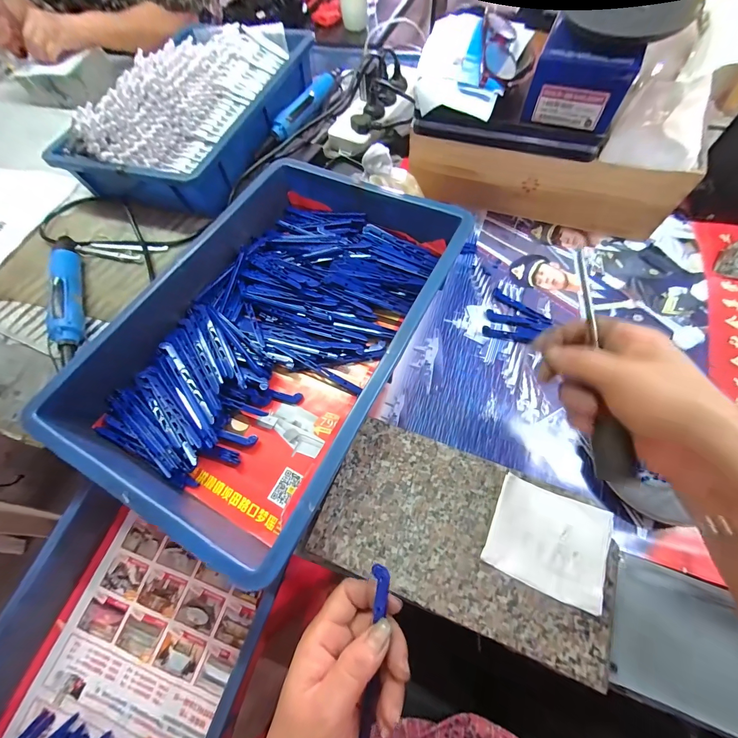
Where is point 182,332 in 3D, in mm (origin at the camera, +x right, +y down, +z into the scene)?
(-221, -43, 390)

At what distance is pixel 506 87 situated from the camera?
357mm

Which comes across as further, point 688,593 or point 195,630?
point 195,630

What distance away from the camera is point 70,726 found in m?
0.39

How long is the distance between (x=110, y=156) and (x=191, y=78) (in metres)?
0.22

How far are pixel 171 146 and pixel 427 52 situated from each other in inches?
17.12

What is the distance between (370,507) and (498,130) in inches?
17.26

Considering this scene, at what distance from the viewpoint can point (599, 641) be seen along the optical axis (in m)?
0.25

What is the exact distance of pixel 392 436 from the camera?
327 mm

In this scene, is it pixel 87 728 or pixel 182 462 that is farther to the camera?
pixel 87 728

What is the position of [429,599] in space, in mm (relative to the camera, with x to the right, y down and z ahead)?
(49, 186, 266)

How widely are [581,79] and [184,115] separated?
0.60m

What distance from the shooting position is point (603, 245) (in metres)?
0.45

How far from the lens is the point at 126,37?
0.73 meters

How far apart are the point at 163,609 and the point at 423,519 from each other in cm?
39.8

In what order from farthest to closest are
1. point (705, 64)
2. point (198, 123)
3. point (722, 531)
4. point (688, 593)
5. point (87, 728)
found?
point (198, 123)
point (87, 728)
point (705, 64)
point (688, 593)
point (722, 531)

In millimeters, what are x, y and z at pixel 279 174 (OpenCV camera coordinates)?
(-122, -265, 447)

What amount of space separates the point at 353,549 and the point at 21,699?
493mm

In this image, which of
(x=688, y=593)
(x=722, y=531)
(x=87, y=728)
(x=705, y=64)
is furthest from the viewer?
(x=87, y=728)

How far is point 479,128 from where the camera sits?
38.4cm

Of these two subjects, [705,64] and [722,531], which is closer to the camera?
[722,531]

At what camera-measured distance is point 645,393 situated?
0.19 metres

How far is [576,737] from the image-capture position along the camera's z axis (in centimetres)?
38.5
